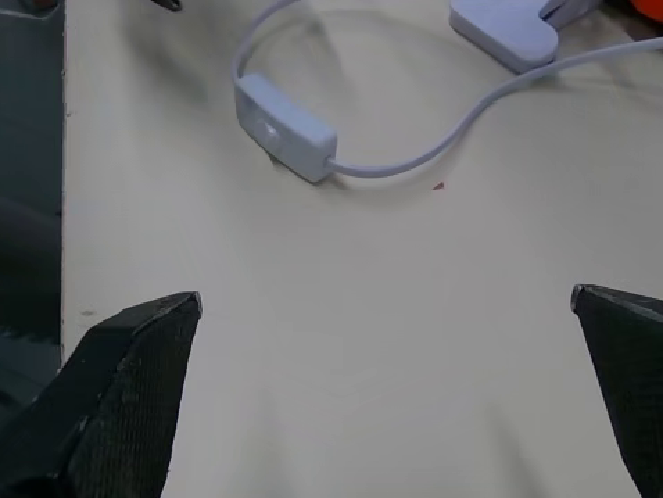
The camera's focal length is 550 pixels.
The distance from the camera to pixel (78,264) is 22.5 centimetres.
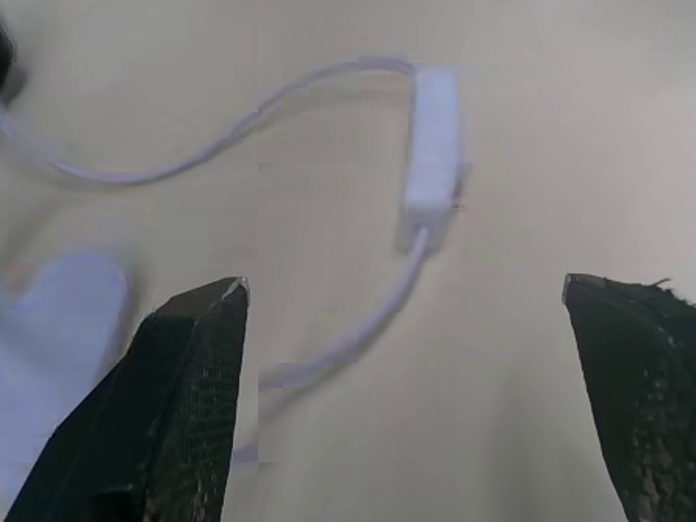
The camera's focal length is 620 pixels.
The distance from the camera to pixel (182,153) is 22.3 centimetres.
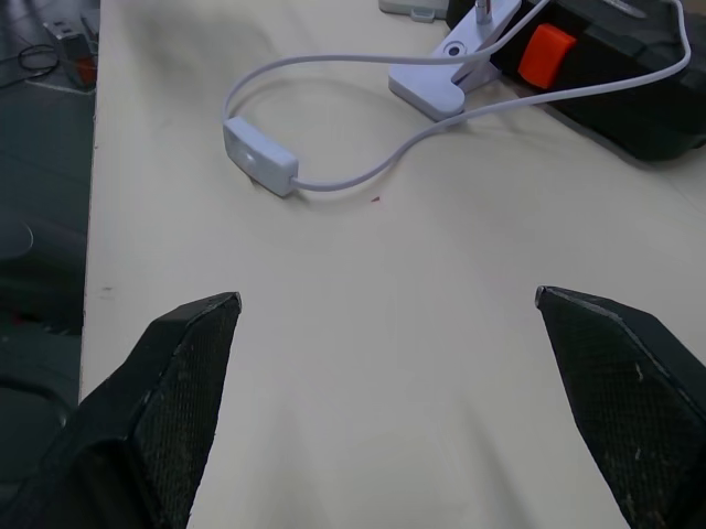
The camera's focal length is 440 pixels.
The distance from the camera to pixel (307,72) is 35.4 centimetres.
